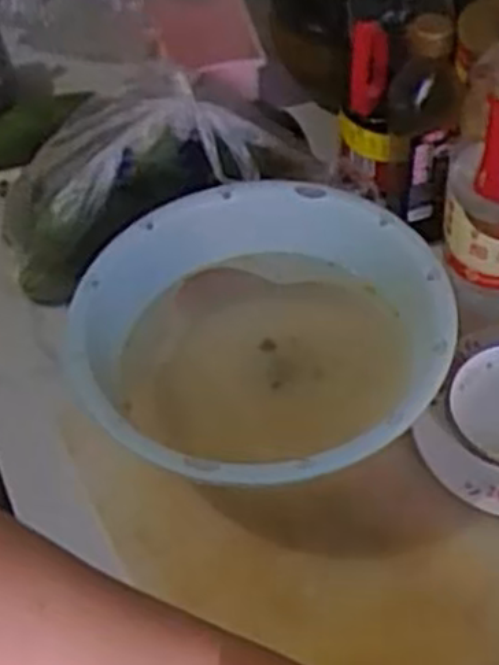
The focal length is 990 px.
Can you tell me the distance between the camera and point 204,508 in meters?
0.83

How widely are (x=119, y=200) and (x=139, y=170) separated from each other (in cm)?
3.3

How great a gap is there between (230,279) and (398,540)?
0.951 feet

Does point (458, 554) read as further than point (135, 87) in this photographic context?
No

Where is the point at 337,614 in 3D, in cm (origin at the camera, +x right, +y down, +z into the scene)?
(7.1, 22.8, 78.6)

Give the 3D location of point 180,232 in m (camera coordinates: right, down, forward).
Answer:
(-0.059, -0.086, 0.884)

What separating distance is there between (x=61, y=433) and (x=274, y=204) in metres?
0.27

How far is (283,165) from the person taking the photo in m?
0.99

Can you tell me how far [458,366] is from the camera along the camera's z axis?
2.852 feet

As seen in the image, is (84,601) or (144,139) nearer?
(84,601)

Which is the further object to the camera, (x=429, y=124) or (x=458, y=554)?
(x=429, y=124)

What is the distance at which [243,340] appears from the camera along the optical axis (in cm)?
90.1

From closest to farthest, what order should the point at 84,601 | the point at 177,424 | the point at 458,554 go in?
the point at 84,601 → the point at 458,554 → the point at 177,424

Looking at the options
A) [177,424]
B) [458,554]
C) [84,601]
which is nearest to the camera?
[84,601]

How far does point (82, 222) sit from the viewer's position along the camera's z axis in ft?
3.02

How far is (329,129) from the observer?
1149mm

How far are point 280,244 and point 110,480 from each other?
25.8 centimetres

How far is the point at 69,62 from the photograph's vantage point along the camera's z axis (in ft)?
3.86

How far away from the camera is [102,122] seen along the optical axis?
93.7cm

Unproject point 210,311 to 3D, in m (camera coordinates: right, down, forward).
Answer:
(-0.035, -0.018, 0.918)

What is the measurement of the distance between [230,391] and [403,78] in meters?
0.31

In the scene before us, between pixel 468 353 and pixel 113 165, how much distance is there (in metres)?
0.36

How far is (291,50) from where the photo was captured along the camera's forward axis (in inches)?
41.98
